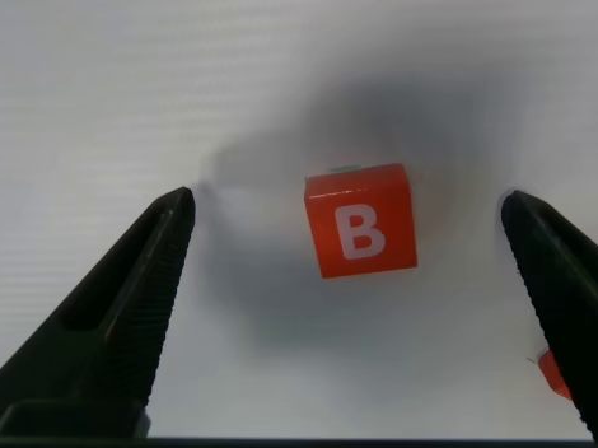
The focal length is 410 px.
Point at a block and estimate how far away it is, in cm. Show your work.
Position in the image: (355, 200)
Edge pixels: (354, 171), (368, 273)
Apparent size = sqrt((368 - 354)**2 + (273 - 171)**2) = 103 px
Physical size ~ 3.1 cm
Distance = focal length * physical size / apparent size = 410 * 3.1 / 103 = 12.3 cm
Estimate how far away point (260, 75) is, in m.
0.118
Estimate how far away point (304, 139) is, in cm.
12.5
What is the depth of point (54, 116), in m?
0.127
